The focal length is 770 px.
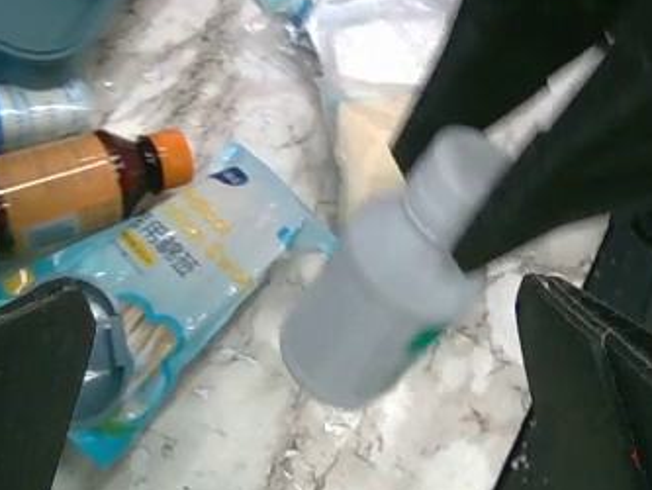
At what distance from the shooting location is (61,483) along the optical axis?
1.068 ft

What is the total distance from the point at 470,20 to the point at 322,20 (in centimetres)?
27.0

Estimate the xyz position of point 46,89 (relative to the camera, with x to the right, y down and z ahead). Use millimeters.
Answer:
(-131, -73, 356)

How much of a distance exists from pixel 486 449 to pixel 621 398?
12.68 inches

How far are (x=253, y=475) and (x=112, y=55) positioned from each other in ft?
0.752

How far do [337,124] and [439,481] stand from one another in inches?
7.52

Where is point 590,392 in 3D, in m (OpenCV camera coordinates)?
(0.038, 0.021, 0.111)

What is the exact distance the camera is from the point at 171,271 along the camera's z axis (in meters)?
0.343

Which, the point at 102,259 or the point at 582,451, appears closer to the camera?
the point at 582,451

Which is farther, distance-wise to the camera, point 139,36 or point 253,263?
point 139,36

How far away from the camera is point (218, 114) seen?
0.421 metres

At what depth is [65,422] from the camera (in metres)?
0.137

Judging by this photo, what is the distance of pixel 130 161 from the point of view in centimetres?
34.9

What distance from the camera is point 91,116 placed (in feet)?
1.204

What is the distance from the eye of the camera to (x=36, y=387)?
12.3cm

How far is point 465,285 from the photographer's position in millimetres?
212

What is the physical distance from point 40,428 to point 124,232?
23.1 cm

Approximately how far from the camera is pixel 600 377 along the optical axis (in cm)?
10.6

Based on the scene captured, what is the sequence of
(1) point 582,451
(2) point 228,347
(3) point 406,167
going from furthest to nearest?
(2) point 228,347 → (3) point 406,167 → (1) point 582,451

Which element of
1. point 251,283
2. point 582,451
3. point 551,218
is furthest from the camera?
point 251,283

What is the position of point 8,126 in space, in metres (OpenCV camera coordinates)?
(-0.143, -0.053, 0.344)

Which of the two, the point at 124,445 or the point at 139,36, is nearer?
the point at 124,445

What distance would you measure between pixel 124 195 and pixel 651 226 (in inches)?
13.65
